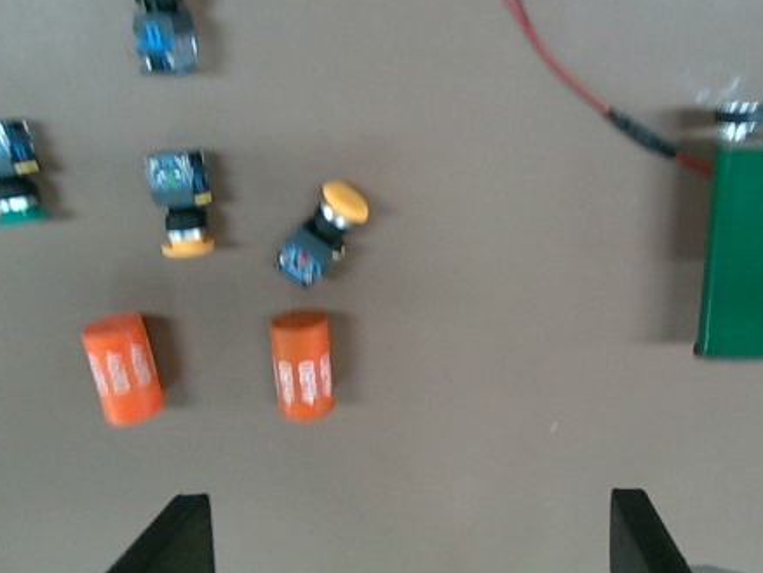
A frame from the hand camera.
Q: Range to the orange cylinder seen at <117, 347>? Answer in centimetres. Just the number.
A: 53.3
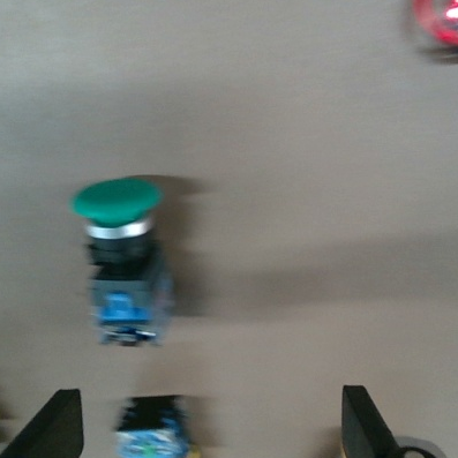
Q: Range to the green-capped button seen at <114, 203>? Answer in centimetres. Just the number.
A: 19.9
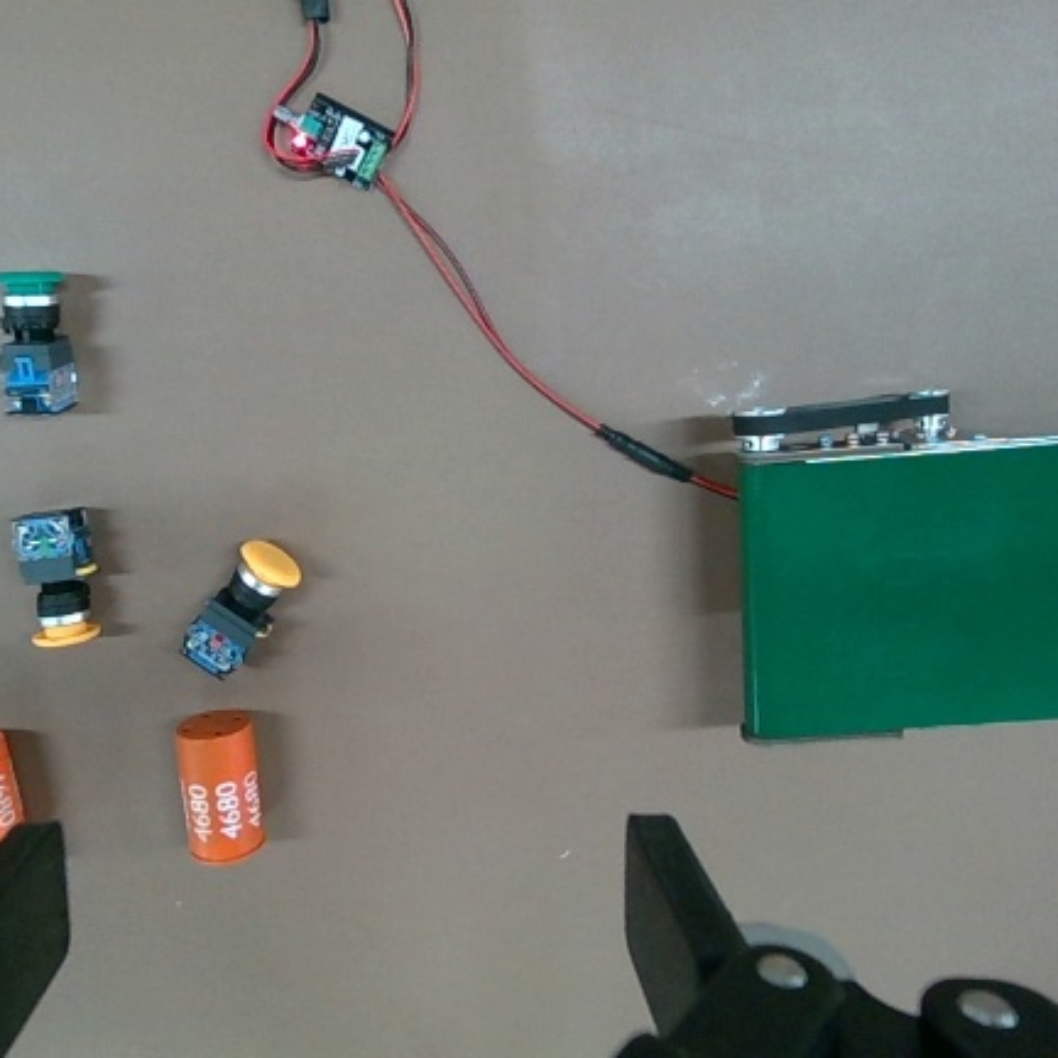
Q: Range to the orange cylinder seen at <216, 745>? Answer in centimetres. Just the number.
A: 54.6
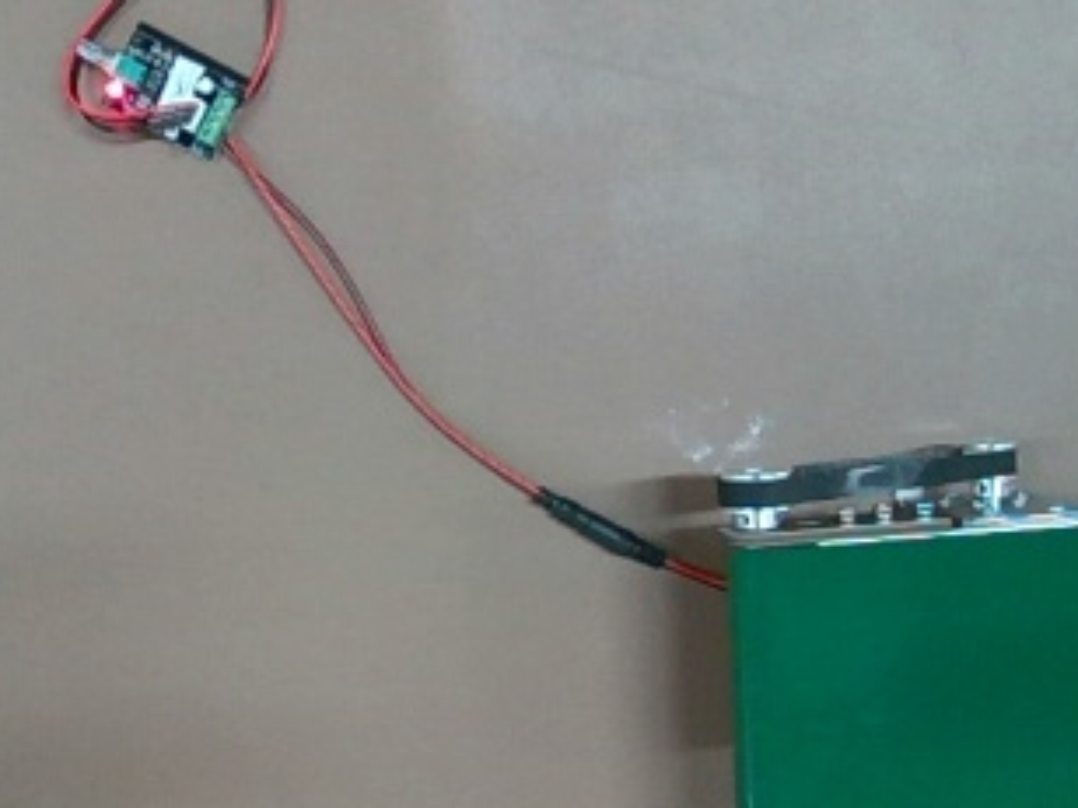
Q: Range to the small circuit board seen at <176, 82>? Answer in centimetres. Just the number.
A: 52.5
